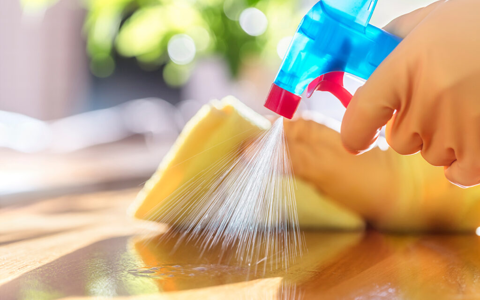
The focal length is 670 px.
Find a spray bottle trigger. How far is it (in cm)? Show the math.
Pixel: (331, 86)
Edges: (312, 81), (351, 94)
Apparent size = sqrt((351 - 312)^2 + (94 - 81)^2) = 41 px
True size: about 2.7 cm
Depth = focal length * true size / apparent size = 670 * 2.7 / 41 = 44.1 cm
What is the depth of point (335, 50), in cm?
42.2
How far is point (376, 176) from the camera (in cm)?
51.3
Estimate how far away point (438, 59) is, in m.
0.39
